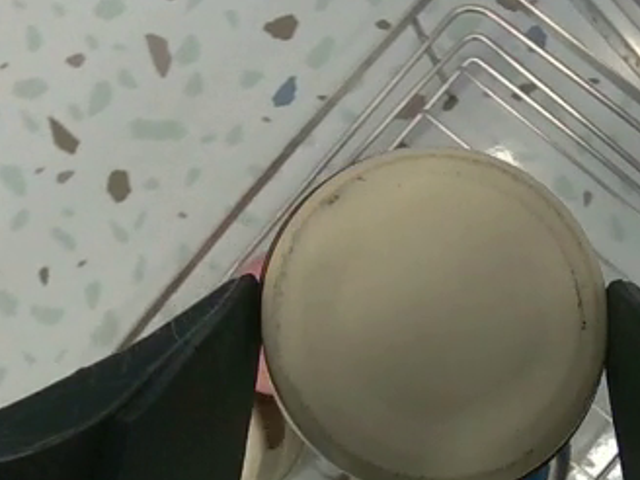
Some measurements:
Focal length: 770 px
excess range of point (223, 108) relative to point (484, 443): 0.317 metres
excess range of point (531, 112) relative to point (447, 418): 0.280 metres
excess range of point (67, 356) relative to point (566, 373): 0.331 metres
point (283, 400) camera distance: 0.144 metres
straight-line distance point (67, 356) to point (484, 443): 0.373 metres
